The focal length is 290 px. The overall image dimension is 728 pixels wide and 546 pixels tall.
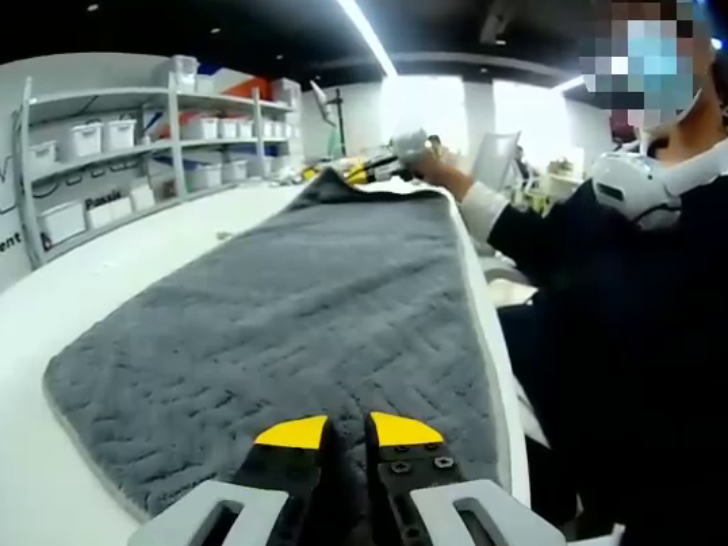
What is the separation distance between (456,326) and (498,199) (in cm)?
42.6

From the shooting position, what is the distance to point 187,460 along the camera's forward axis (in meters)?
0.089

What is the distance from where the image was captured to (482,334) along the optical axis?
0.571 feet

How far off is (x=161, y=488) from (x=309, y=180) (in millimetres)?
1308

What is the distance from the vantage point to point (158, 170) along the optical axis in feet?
7.932

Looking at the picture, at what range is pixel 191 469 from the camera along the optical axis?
0.085m

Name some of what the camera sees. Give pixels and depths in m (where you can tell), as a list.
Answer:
- white counter (0, 412)
- wall stand white storage bins (81, 139)
- grey towel (298, 304): 0.214 m

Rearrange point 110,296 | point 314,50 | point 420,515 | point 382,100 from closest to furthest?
point 420,515 → point 110,296 → point 314,50 → point 382,100

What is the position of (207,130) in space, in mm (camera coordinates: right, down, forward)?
(-1655, -1587, 2502)

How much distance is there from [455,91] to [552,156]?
7.284 feet

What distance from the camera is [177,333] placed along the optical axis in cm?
18.1

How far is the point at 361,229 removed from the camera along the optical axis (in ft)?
1.308

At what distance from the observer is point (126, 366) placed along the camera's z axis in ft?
0.460

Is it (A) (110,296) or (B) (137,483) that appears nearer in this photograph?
(B) (137,483)

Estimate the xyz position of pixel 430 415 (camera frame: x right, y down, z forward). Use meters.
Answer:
(0.032, 0.066, 0.119)

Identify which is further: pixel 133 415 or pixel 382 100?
pixel 382 100

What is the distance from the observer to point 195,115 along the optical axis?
108.76 inches

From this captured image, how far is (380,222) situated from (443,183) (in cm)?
23.3
